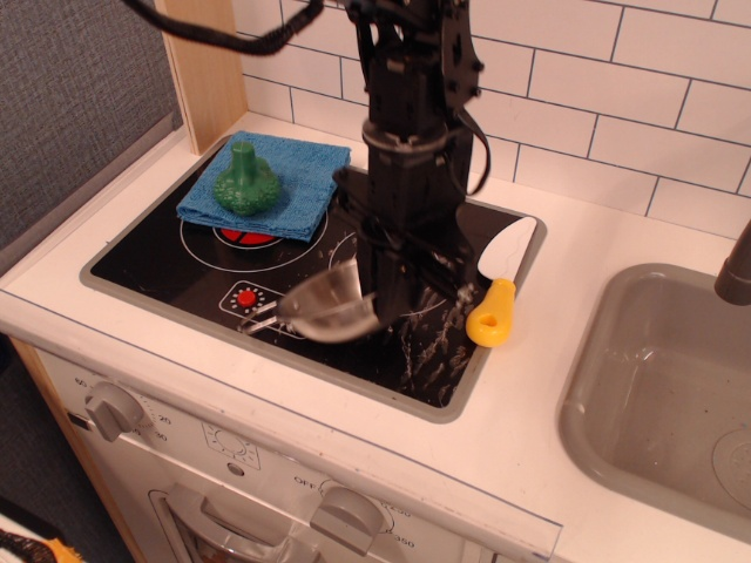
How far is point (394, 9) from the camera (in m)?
0.256
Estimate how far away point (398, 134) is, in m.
0.326
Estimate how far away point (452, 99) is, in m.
0.316
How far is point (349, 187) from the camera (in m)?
0.381
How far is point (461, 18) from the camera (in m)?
0.295
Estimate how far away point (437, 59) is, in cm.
31.1
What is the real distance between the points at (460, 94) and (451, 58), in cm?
2.5
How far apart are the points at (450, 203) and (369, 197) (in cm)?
4.2
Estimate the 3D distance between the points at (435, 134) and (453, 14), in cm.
5.8
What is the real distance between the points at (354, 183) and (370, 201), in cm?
2.1
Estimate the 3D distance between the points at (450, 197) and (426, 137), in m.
0.046
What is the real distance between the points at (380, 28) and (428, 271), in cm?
11.7
